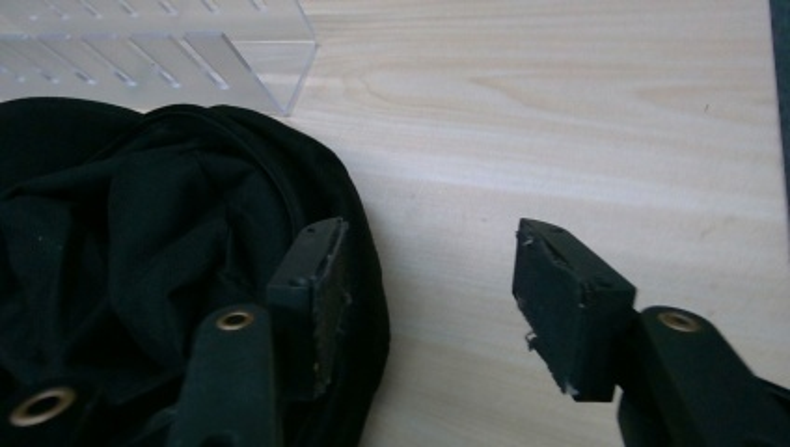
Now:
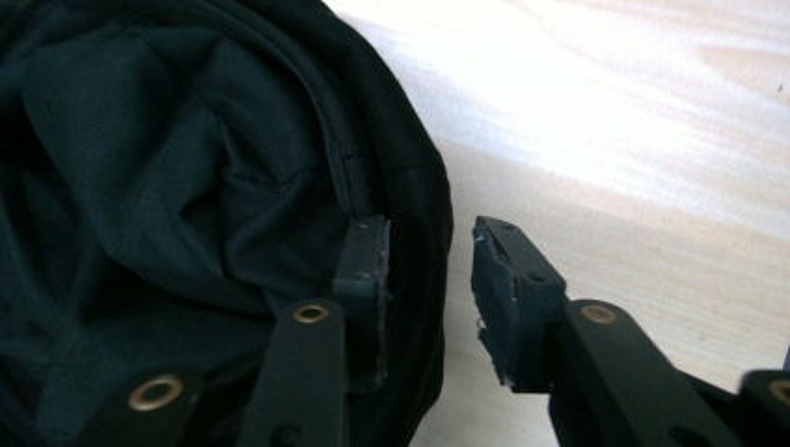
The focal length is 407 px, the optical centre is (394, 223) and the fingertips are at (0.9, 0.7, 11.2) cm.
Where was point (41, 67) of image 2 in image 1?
[130, 164]
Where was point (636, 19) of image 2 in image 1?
[580, 80]
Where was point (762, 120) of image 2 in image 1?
[700, 130]
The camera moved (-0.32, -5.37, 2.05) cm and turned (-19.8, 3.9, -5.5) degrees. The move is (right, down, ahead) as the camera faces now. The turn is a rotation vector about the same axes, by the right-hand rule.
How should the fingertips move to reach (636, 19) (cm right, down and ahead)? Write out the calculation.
Same point in image 1: (580, 80)
Lens distortion: small
Without the rotation = (580, 80) rotated by (19.8, -3.9, 5.5) degrees = (603, -77)
Parallax in y = -77 - 19 = -96 px
Pixels from centre = -77 - 223 = -300 px
Depth = (focal length * move down - pixels from centre * move ahead) / parallax = (407 * (-5.37) - (-300) * 2.05) / (-96) = (-2185.59 - (-615)) / (-96) = -1570.59 / (-96) = 16.4 cm
Right of the camera ~ 9.8 cm
Down from the camera ~ -8.3 cm
Offset = (right, down, depth) - fingertips = (9.8, -8.3, 16.4) - (0.9, 0.7, 11.2) = (8.9, -9.0, 5.2) cm
Between the fingers? no
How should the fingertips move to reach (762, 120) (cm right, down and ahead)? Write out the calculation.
Same point in image 1: (700, 130)
Lens distortion: small
Without the rotation = (700, 130) rotated by (19.8, -3.9, 5.5) degrees = (711, 6)
Parallax in y = 6 - 120 = -114 px
Pixels from centre = 6 - 223 = -217 px
Depth = (focal length * move down - pixels from centre * move ahead) / parallax = (407 * (-5.37) - (-217) * 2.05) / (-114) = (-2185.59 - (-444.85)) / (-114) = -1740.74 / (-114) = 15.3 cm
Right of the camera ~ 14.0 cm
Down from the camera ~ -3.9 cm
Offset = (right, down, depth) - fingertips = (14.0, -3.9, 15.3) - (0.9, 0.7, 11.2) = (13.1, -4.6, 4.1) cm
Between the fingers? no
